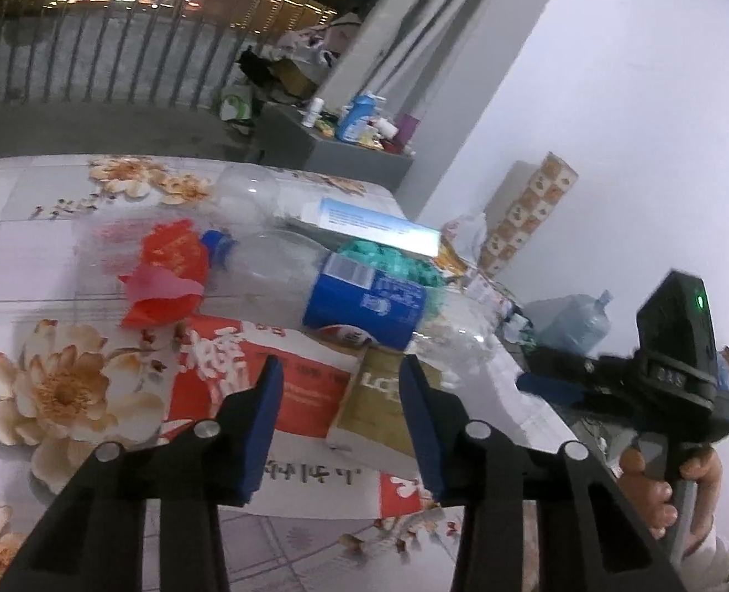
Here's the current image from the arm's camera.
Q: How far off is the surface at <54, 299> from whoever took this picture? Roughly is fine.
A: ~7 inches
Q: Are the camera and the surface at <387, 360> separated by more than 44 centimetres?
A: No
